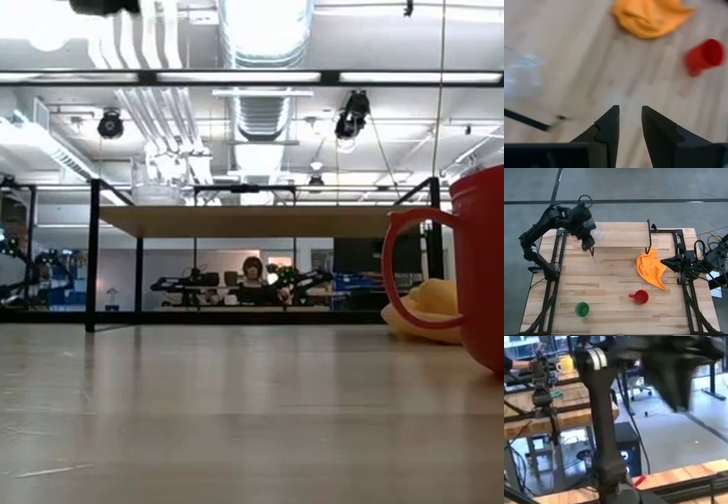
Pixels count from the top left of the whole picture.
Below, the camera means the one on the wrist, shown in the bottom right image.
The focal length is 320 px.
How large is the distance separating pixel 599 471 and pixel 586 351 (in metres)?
0.28

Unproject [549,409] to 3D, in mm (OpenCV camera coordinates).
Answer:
(-377, -57, 1797)

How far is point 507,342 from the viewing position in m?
4.67

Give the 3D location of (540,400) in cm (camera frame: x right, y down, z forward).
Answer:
(-40.7, -10.1, 171.9)

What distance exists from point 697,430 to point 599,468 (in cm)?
304.6

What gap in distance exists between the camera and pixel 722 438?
3.32 metres

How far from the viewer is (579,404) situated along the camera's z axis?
1878 mm

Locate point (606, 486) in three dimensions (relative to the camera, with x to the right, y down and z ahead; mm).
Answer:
(-24, 166, 771)

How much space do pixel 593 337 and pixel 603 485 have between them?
13.59 inches

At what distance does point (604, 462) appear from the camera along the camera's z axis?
28.94 inches

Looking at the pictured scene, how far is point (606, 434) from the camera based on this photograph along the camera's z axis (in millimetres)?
722

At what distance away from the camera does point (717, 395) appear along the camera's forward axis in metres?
4.83

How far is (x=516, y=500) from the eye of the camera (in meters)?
0.74

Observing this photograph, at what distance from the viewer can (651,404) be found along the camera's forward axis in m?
4.91

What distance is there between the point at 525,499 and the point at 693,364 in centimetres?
51.5

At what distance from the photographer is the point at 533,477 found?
106.09 inches
